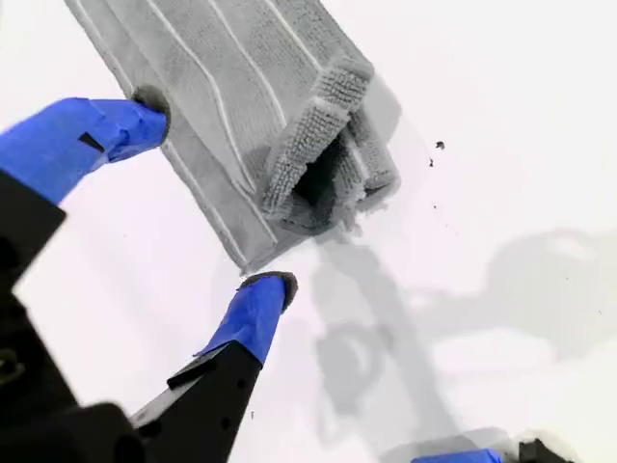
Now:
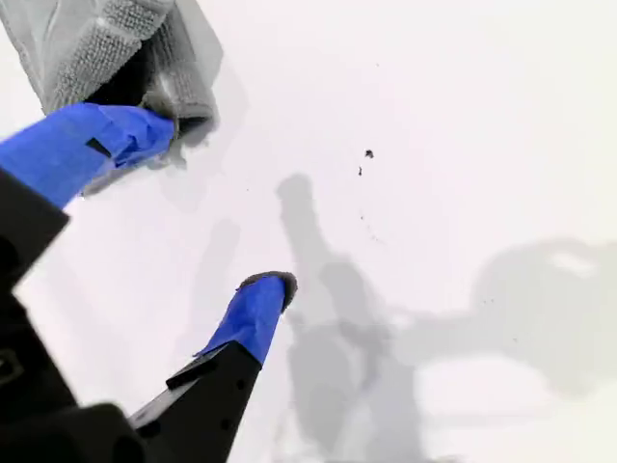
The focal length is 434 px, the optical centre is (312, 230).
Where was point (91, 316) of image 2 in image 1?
[162, 315]
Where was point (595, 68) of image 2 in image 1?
out of view
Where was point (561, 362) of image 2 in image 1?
out of view
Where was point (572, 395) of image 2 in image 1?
out of view
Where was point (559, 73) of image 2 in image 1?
out of view
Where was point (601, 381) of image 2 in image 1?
out of view
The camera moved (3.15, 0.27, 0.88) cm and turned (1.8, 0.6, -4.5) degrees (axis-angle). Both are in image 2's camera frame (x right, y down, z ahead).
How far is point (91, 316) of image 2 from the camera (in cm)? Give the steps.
Same point in image 1: (162, 315)
Lens distortion: small
Corrected for the turn = (162, 315) rotated by (-1.8, -0.6, 4.5) degrees = (149, 317)
Disparity in x = 149 - 91 = 58 px
Pixels from centre = 149 - 312 = -163 px
Depth = (focal length × move right - pixels from centre × move ahead) / disparity = (434 × 3.15 - (-163) × 0.88) / 58 = (1367.1 - (-143.44)) / 58 = 1510.54 / 58 = 26.0 cm
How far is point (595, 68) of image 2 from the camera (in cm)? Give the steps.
Same point in image 1: out of view, so can't triangulate
Estimated depth ≈ 15.1 cm
